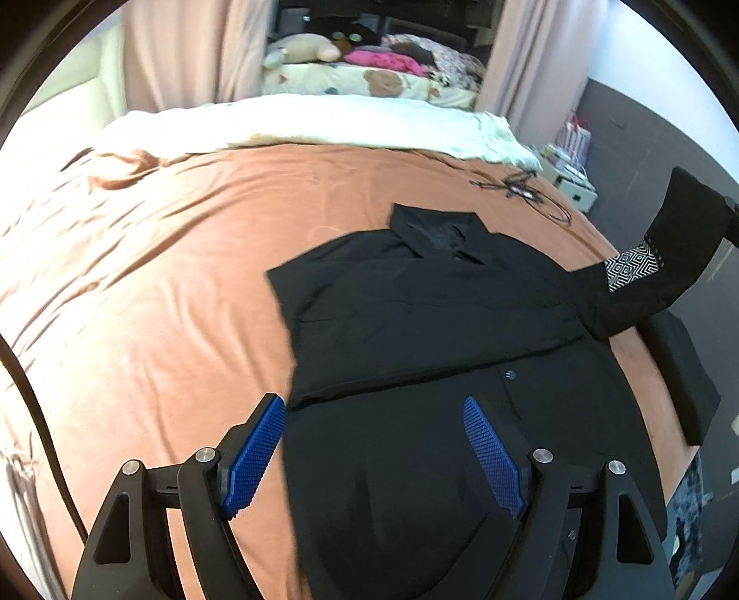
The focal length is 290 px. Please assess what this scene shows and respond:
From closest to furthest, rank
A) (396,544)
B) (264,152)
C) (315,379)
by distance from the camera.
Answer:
(396,544) < (315,379) < (264,152)

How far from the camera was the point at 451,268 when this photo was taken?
15.25 inches

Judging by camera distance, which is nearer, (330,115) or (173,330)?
(173,330)

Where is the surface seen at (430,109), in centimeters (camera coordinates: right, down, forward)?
(25.1, -79.7, 97.2)

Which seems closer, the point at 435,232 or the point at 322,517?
the point at 322,517

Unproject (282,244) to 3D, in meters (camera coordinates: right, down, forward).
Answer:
(-0.130, -0.084, 0.407)

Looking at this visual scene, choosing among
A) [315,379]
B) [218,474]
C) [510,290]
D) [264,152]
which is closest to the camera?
[218,474]

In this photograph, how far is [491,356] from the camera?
0.986 ft

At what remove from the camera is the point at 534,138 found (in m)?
1.26

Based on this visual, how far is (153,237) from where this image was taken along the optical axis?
37.4 centimetres

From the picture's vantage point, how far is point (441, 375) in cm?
27.9

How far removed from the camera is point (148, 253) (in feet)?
1.15

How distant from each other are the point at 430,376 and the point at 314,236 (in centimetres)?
27.6

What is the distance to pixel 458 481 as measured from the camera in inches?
7.79

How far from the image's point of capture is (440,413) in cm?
24.7

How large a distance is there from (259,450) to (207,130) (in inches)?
35.93

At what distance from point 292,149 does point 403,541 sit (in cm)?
77.4

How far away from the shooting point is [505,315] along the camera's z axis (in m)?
0.35

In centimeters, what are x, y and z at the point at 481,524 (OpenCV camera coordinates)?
(9.5, 18.8, 17.0)

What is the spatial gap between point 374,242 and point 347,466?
30.0cm

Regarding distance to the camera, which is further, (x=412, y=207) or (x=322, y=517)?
(x=412, y=207)

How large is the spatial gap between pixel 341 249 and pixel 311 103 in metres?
0.77

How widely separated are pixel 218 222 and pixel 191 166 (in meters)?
0.30
